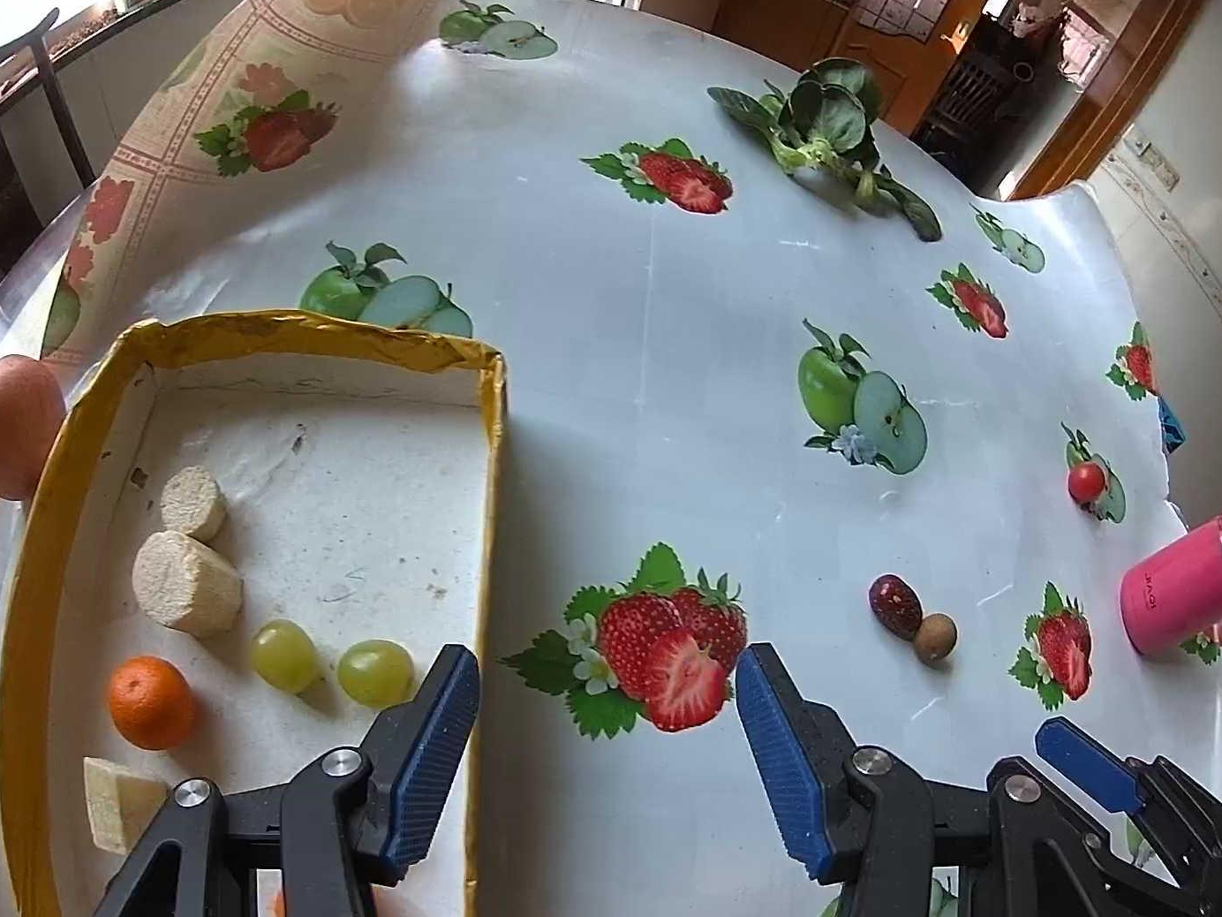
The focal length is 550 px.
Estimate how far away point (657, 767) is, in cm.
18.5
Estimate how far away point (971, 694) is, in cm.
21.5
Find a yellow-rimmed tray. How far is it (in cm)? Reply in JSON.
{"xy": [350, 447], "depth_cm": 20.8}
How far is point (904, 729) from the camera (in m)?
0.205
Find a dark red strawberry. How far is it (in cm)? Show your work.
Pixel: (684, 674)
Endpoints: (684, 728), (689, 632)
Size in the image = sqrt((689 - 684)^2 + (728 - 632)^2) = 96 px
Physical size: about 3.8 cm
Distance from the camera = focal length * physical size / size in the image = 550 * 3.8 / 96 = 21.8 cm
